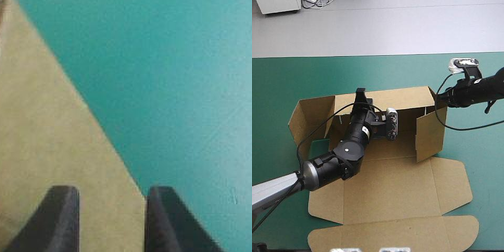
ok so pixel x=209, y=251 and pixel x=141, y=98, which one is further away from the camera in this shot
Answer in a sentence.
Given pixel x=209, y=251 and pixel x=141, y=98, the farther one from the lens is pixel x=141, y=98.
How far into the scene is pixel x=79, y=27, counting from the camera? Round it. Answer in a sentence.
Pixel x=79, y=27 lies at roughly 0.31 meters from the camera.
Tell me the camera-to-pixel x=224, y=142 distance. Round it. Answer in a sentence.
From where the picture was taken, pixel x=224, y=142 is about 0.27 meters away.
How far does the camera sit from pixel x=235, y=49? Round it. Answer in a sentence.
The z-distance from the camera to pixel x=235, y=49 is 0.28 meters.
